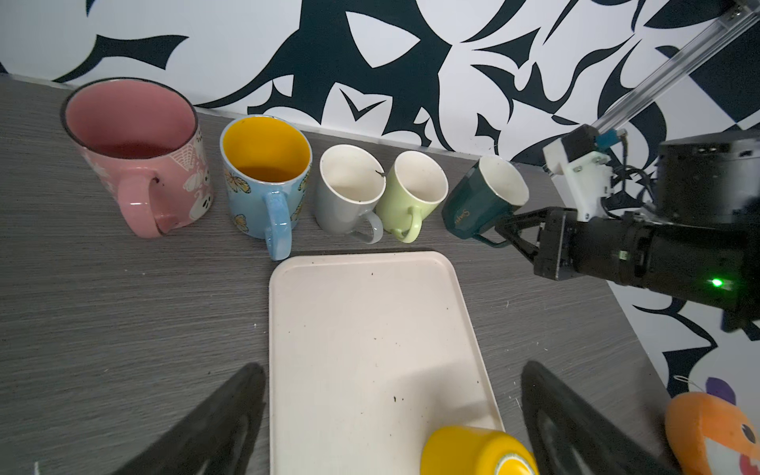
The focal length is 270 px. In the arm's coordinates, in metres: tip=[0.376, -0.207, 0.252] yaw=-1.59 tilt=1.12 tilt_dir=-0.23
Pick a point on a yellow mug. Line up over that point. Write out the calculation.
Yellow mug: pixel (477, 452)
Spot straight below the gripper: (296, 409)
Error right in the image ≈ 0.151 m
Error up in the image ≈ -0.031 m
Image right, in the arm's axes = (cos(yaw), sin(yaw)) = (cos(-1.59), sin(-1.59)) = (-0.019, -1.000)
Image up, in the arm's axes = (-sin(yaw), cos(yaw)) = (1.000, -0.019)
Move = error right · image right + error up · image up = 0.151 · (-0.019, -1.000) + (-0.031) · (1.000, -0.019) = (-0.034, -0.150) m
New position = tip + move = (0.376, -0.207) + (-0.034, -0.150) = (0.342, -0.357) m
Length of the move = √((-0.034)² + (-0.150)²) = 0.154 m
Lined up already (within 0.02 m)? 0.154 ≥ 0.02, so no
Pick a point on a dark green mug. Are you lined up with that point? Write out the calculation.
Dark green mug: pixel (481, 200)
Spot straight below the gripper: (296, 409)
Error right in the image ≈ 0.177 m
Error up in the image ≈ 0.215 m
Image right, in the arm's axes = (cos(yaw), sin(yaw)) = (cos(-1.59), sin(-1.59)) = (-0.019, -1.000)
Image up, in the arm's axes = (-sin(yaw), cos(yaw)) = (1.000, -0.019)
Move = error right · image right + error up · image up = 0.177 · (-0.019, -1.000) + 0.215 · (1.000, -0.019) = (0.212, -0.181) m
New position = tip + move = (0.376, -0.207) + (0.212, -0.181) = (0.588, -0.388) m
Length of the move = √(0.212² + (-0.181)²) = 0.279 m
Lined up (within 0.02 m)? 0.279 ≥ 0.02, so no
